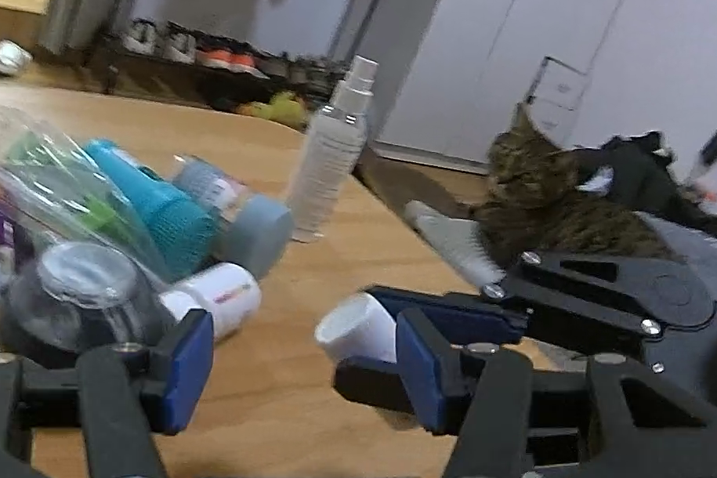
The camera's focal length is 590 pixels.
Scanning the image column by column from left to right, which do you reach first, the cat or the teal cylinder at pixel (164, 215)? the teal cylinder
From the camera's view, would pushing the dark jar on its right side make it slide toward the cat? no
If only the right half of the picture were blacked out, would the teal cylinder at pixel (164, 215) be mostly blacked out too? no
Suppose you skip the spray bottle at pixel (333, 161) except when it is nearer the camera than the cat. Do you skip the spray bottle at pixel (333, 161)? no
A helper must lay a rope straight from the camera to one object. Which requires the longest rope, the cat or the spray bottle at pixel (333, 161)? the cat
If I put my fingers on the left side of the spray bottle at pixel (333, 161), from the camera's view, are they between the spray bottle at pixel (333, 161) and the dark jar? yes
